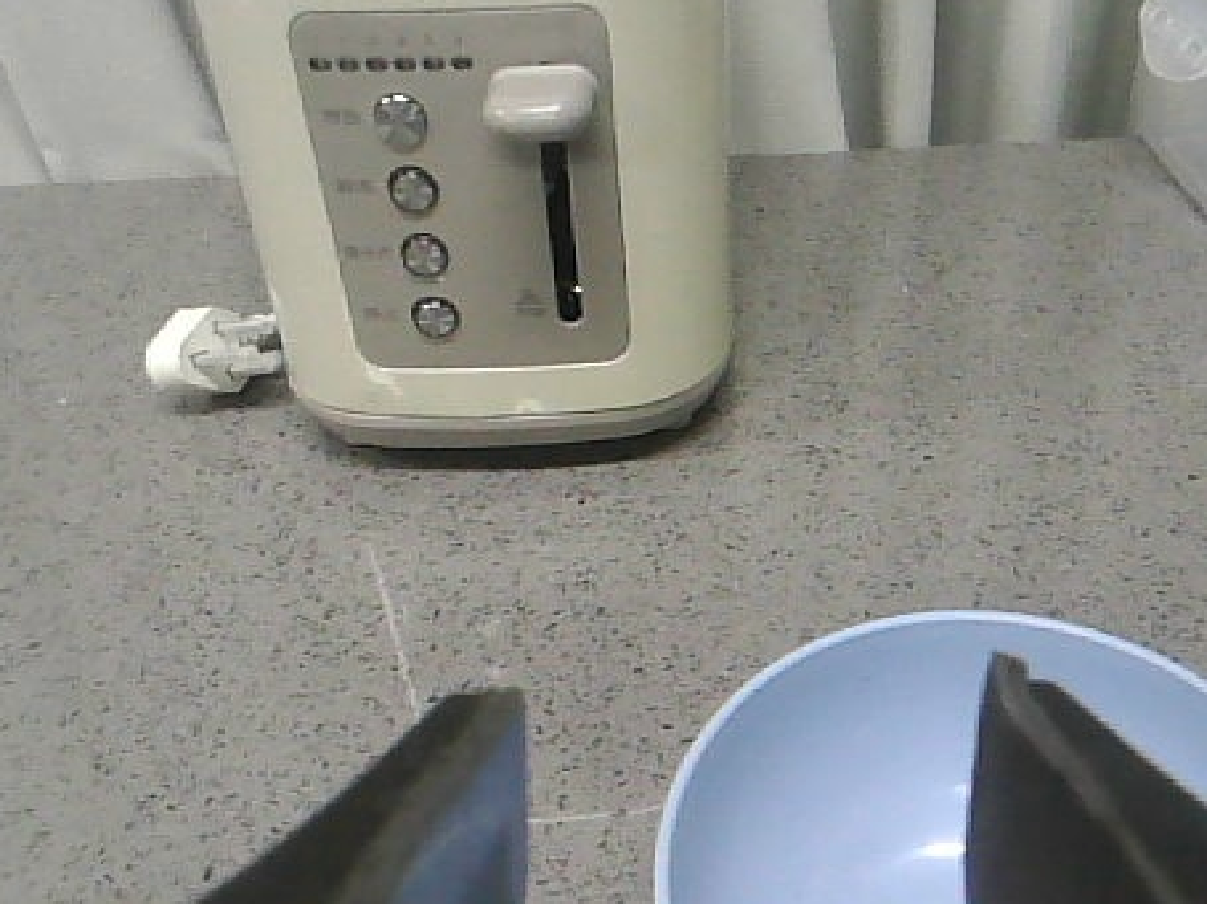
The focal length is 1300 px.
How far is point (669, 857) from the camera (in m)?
0.248
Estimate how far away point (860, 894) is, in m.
0.293
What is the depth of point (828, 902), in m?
0.290
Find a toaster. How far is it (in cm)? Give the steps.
Position in the image: (468, 86)
Endpoints: (240, 172), (722, 161)
Size in pixels = sqrt((722 - 240)^2 + (172 - 161)^2) = 482 px
True size: about 13.9 cm
Depth = focal length * true size / size in pixels = 1300 * 13.9 / 482 = 37.5 cm
